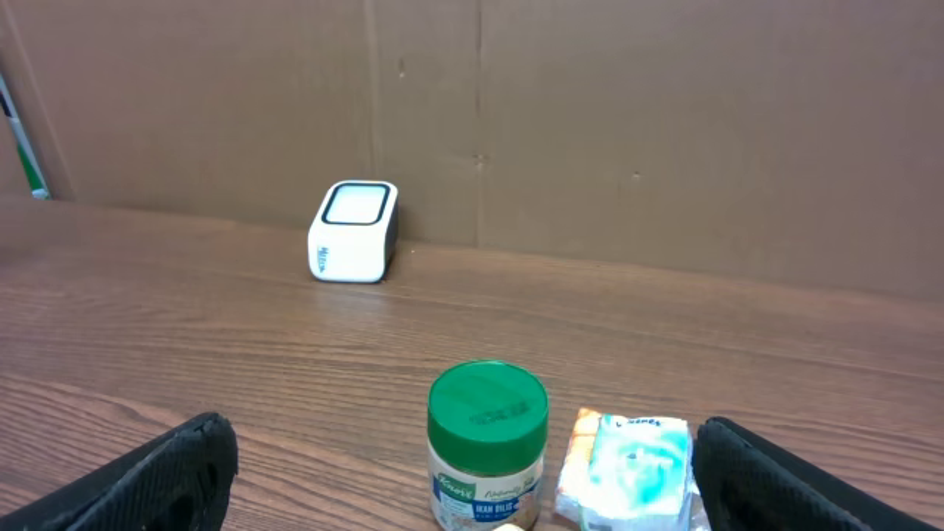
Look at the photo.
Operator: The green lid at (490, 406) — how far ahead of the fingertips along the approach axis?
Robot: 12.8 cm in the pointing direction.
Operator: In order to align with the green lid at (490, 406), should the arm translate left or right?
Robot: Going by the photo, right.
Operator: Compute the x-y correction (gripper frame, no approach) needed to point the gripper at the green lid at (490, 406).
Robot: Move the gripper 1.1 cm to the right and 10.3 cm down.
